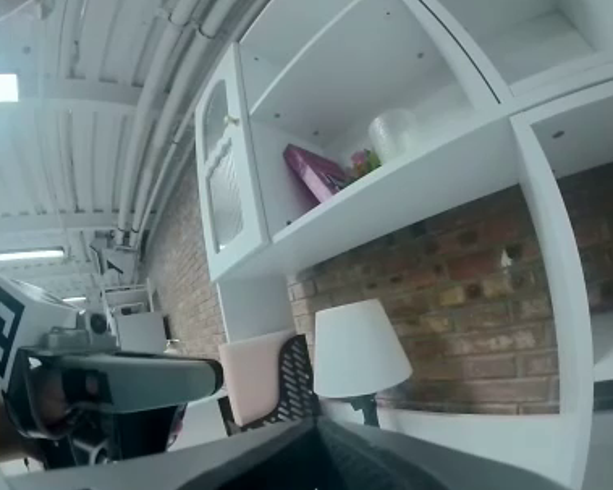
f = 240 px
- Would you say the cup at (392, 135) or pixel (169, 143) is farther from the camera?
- Pixel (169, 143).
